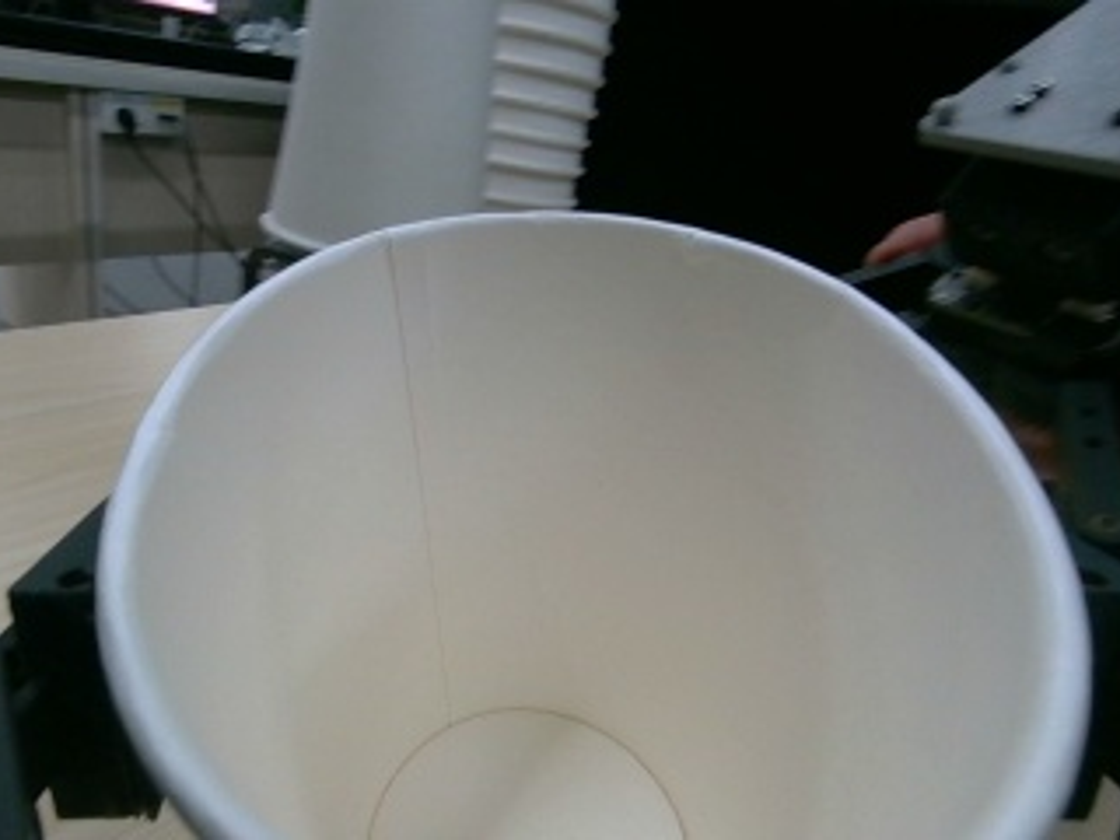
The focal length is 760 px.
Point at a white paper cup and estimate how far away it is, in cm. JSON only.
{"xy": [596, 540], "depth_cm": 13.0}
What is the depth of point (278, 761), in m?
0.09
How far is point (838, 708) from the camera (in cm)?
8.8
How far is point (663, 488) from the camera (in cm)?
11.6
